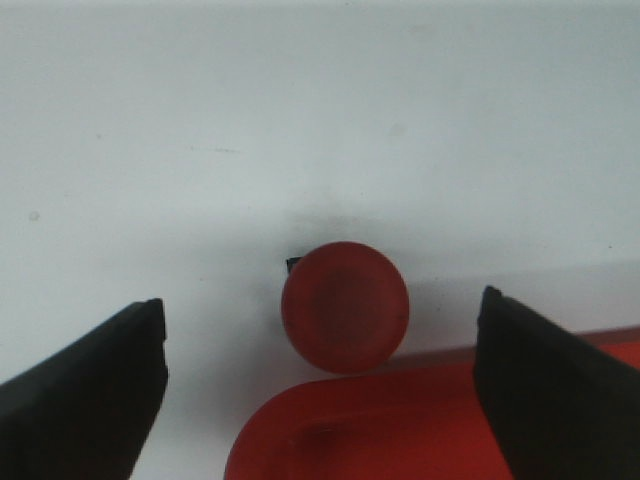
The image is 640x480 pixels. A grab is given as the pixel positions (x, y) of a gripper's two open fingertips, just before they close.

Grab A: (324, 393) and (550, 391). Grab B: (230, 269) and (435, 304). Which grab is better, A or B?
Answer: B

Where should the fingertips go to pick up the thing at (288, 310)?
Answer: [[319, 394], [342, 219]]

